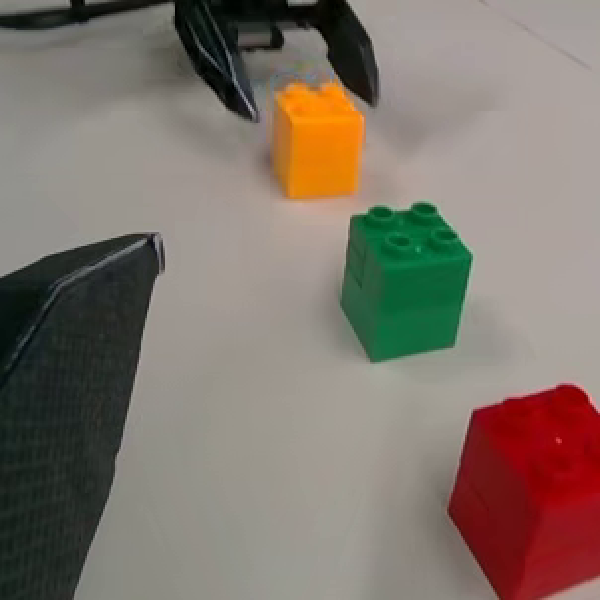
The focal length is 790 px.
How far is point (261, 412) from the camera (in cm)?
23.1
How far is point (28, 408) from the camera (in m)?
0.066
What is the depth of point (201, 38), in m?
0.365
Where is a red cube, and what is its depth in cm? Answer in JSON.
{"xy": [549, 483], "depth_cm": 17.2}
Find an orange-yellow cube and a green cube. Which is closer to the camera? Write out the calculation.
Orange-yellow cube: at (320, 128), depth ≈ 32.3 cm
Green cube: at (408, 265), depth ≈ 24.2 cm
Depths: 24.2 < 32.3
Closer to the camera: green cube
